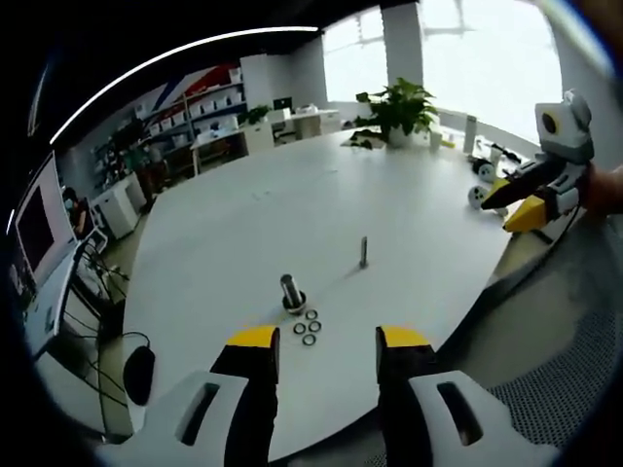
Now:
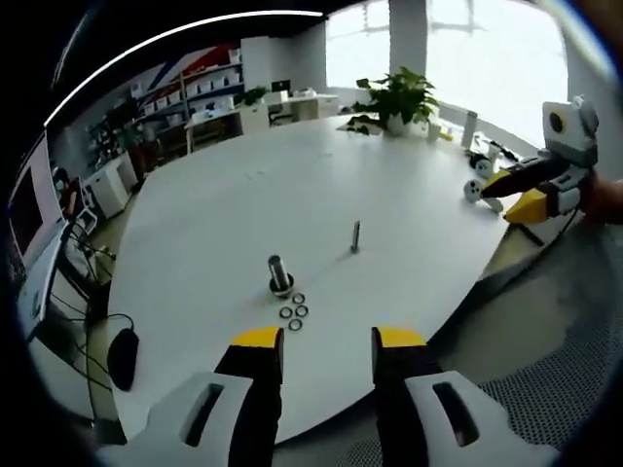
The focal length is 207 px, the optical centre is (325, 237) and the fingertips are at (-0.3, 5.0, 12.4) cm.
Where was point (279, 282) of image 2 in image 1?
[292, 300]
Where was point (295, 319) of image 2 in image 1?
[309, 334]
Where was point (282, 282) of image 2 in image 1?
[295, 299]
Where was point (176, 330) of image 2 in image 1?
[191, 347]
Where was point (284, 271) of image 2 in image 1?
[296, 289]
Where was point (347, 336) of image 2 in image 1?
[358, 348]
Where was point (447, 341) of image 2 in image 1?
[459, 350]
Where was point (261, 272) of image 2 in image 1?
[273, 291]
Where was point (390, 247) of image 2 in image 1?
[397, 259]
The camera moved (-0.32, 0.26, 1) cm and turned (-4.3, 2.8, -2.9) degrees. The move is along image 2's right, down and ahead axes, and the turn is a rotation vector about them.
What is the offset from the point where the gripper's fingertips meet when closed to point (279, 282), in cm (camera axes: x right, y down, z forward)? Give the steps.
Match in image 1: (292, 300)
Lens distortion: small
Without the rotation = (292, 300) rotated by (4.3, -2.8, 2.9) degrees = (280, 282)
Parallax in x = 280 - 279 = 1 px, too small to triangulate
Depth ≈ 26.3 cm
Right of the camera ≈ -6.0 cm
Down from the camera ≈ 5.9 cm
Offset = (right, down, depth) - fingertips = (-6.0, 5.9, 26.3) - (-0.3, 5.0, 12.4) = (-5.7, 0.9, 13.9) cm
Between the fingers? no
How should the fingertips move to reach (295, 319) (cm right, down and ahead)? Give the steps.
Match in image 1: (309, 334)
Lens distortion: small
Without the rotation = (309, 334) rotated by (4.3, -2.8, 2.9) degrees = (295, 315)
Parallax in y = 315 - 319 = -4 px, too small to triangulate
Depth ≈ 25.6 cm
Right of the camera ≈ -3.9 cm
Down from the camera ≈ 10.7 cm
Offset = (right, down, depth) - fingertips = (-3.9, 10.7, 25.6) - (-0.3, 5.0, 12.4) = (-3.6, 5.7, 13.2) cm
Between the fingers? no
